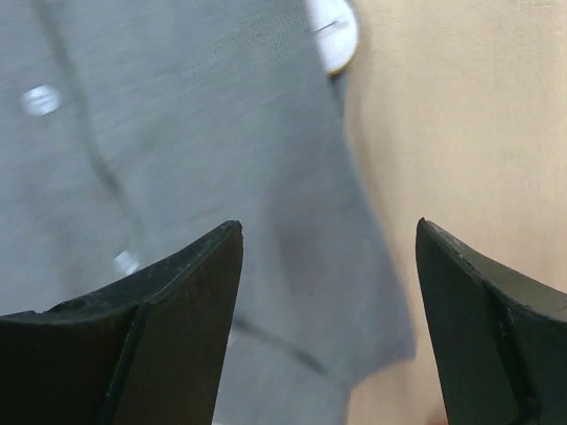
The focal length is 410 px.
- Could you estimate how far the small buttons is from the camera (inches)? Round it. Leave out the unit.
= 8
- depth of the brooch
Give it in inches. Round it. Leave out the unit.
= 8
